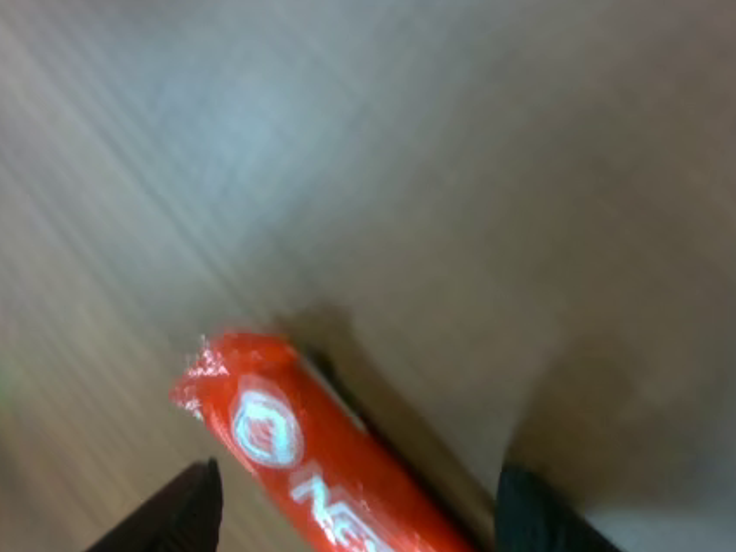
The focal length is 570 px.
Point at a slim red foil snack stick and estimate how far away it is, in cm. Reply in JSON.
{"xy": [346, 492], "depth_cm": 9.7}
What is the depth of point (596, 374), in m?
0.083
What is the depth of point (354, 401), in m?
0.106
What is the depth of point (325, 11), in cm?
8.4
